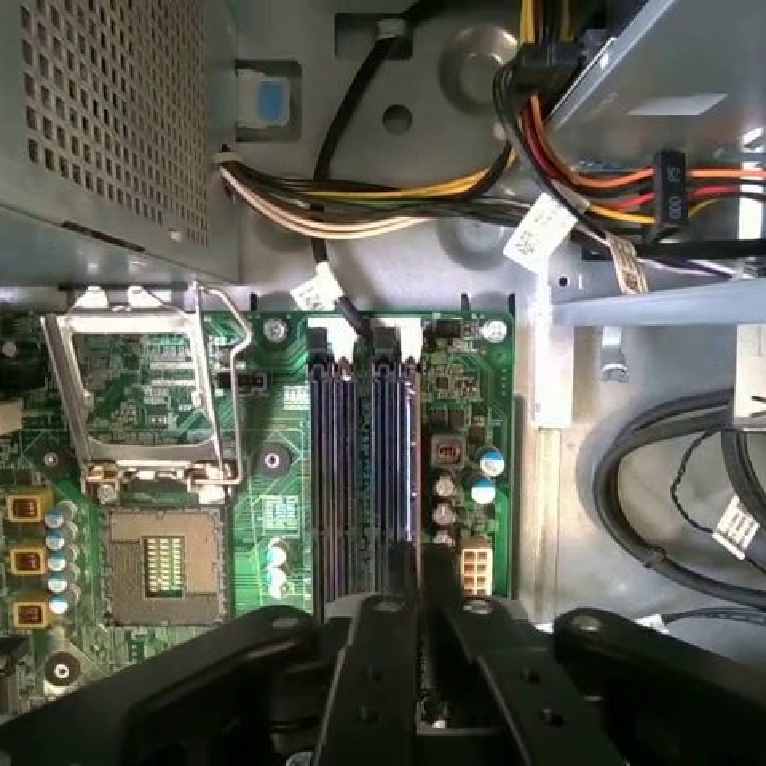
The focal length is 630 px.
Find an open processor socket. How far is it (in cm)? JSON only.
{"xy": [160, 559], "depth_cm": 21.5}
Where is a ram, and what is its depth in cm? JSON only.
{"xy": [410, 481], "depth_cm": 20.0}
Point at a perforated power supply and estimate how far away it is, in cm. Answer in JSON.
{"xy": [74, 112], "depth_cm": 9.6}
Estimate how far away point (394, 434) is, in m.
0.203
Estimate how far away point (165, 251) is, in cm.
14.0
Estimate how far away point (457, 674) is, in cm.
10.8
